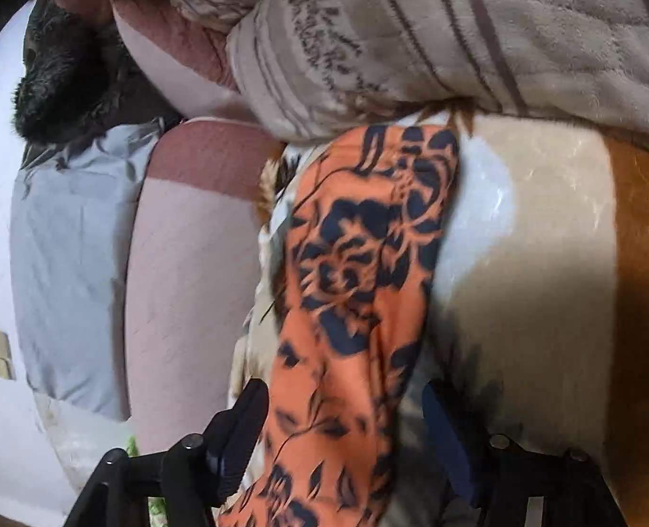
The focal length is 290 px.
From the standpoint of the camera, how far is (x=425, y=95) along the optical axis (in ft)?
0.44

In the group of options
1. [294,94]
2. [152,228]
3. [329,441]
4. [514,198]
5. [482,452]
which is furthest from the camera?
[152,228]

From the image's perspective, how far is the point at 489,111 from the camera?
0.11m

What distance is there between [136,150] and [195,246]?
0.28 metres

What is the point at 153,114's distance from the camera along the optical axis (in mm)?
456

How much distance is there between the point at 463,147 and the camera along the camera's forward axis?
114mm

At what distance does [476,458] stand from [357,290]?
3.44 inches

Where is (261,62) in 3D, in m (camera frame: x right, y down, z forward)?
(-0.060, -0.186, 0.218)

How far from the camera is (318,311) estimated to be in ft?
0.44

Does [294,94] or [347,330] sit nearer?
[347,330]

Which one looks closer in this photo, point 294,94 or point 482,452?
point 482,452

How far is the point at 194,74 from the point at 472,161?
410 mm

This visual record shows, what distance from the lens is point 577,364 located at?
0.185ft

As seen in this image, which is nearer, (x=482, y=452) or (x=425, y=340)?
(x=482, y=452)

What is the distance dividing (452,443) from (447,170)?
4.02 inches

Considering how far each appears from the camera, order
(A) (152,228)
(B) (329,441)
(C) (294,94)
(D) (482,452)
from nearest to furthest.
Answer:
(D) (482,452) → (B) (329,441) → (C) (294,94) → (A) (152,228)

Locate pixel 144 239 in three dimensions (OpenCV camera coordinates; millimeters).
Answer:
(-291, -48, 409)

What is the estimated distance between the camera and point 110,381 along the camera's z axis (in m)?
0.49

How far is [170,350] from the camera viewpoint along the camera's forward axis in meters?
0.41

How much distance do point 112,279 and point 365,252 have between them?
529mm

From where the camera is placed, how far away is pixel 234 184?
38.1 cm

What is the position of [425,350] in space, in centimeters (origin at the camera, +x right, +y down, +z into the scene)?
(4.2, 3.6, 11.2)

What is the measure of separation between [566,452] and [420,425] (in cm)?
6.4
